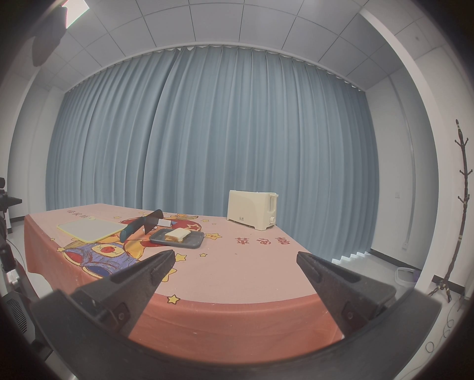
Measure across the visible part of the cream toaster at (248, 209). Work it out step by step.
Physical span ≈ 23.8 cm
Opposite edges: (228, 208), (276, 212)
Apparent span = √((276 - 228)² + (212 - 208)²) = 48 px
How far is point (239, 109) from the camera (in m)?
1.19
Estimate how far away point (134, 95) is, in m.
1.09
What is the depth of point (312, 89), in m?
1.23
